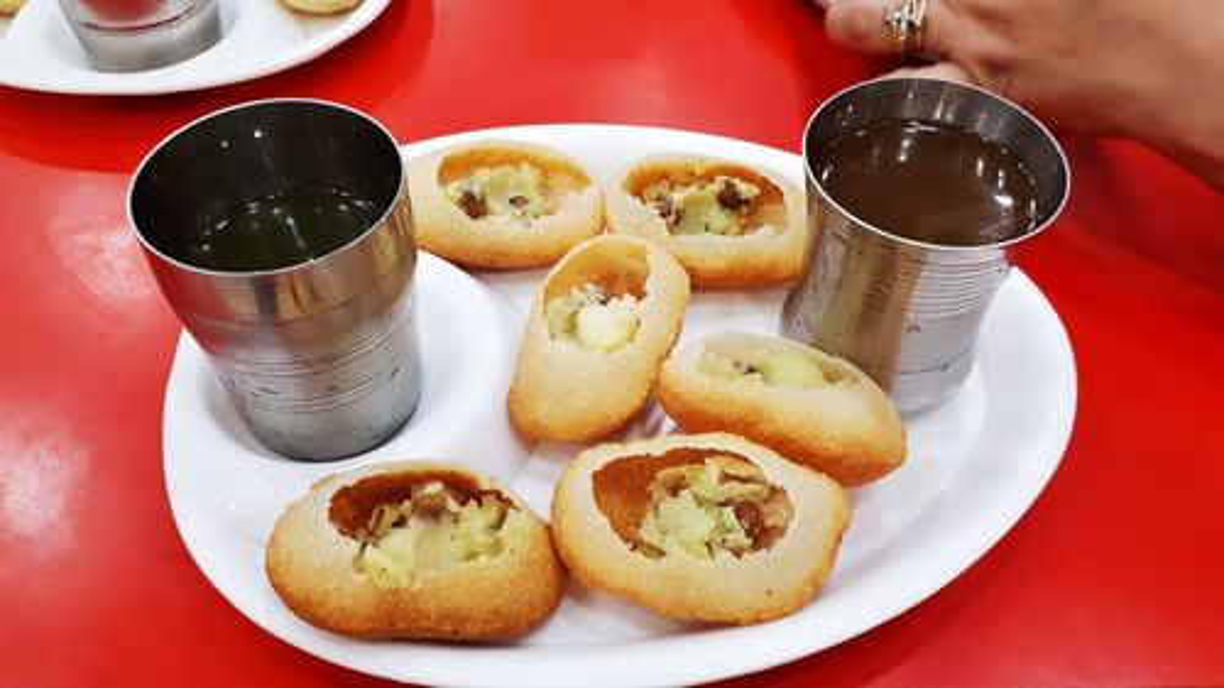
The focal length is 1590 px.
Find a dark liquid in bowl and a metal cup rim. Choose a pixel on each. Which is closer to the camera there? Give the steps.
Dark liquid in bowl: pixel (929, 182), depth ≈ 42.9 cm
Metal cup rim: pixel (272, 270), depth ≈ 37.6 cm
Compare the depths: 37.6 < 42.9
Closer: metal cup rim
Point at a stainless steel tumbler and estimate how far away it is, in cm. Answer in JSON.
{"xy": [302, 309], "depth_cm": 38.0}
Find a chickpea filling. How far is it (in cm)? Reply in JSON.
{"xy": [694, 505], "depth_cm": 39.5}
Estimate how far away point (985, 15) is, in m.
0.537
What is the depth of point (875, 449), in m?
0.407
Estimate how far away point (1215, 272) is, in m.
0.495
